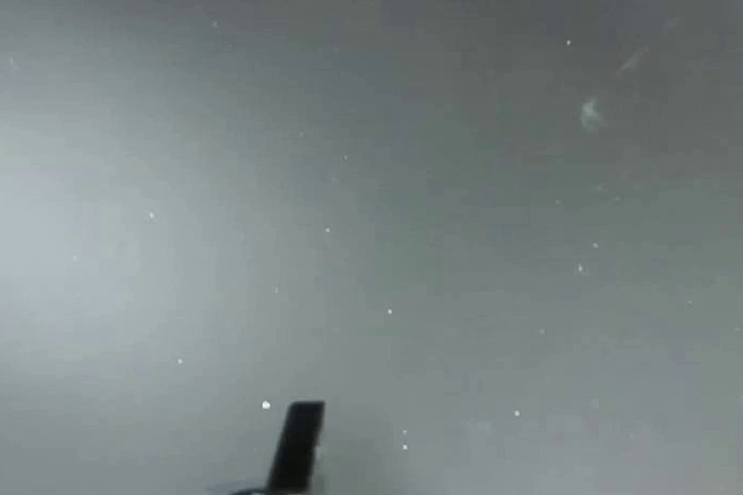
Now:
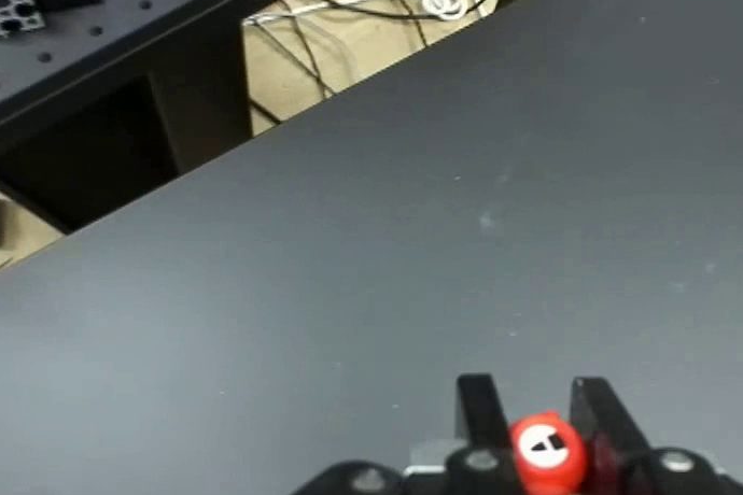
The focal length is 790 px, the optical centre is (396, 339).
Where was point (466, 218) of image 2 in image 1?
[562, 102]
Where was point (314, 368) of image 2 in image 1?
[296, 228]
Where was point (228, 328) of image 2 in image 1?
[193, 136]
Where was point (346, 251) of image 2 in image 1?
[388, 88]
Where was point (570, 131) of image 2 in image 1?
[728, 39]
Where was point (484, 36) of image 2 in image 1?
out of view
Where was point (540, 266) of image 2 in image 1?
[641, 195]
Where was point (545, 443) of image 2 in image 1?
moved
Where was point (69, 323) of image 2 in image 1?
out of view
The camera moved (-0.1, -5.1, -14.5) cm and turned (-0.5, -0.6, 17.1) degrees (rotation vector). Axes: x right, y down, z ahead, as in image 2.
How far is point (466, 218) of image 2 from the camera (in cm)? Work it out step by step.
In image 1: (562, 102)
Lens distortion: small
With the camera's turn undone = (562, 102) rotated by (0.5, 0.6, -17.1) degrees = (493, 54)
Parallax in y = 54 - 218 = -164 px
Pixels from centre = 54 - 339 = -285 px
Depth = (focal length * move down - pixels from centre * move ahead) / parallax = (790 * (-5.1) - (-285) * (-14.5)) / (-164) = (-4029 - 4132.5) / (-164) = -8161.5 / (-164) = 49.8 cm
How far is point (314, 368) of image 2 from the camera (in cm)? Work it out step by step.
In image 1: (296, 228)
Lens distortion: small
With the camera's turn undone = (296, 228) rotated by (0.5, 0.6, -17.1) degrees = (275, 254)
Parallax in y = 254 - 368 = -114 px
Pixels from centre = 254 - 339 = -85 px
Depth = (focal length * move down - pixels from centre * move ahead) / parallax = (790 * (-5.1) - (-85) * (-14.5)) / (-114) = (-4029 - 1232.5) / (-114) = -5261.5 / (-114) = 46.2 cm
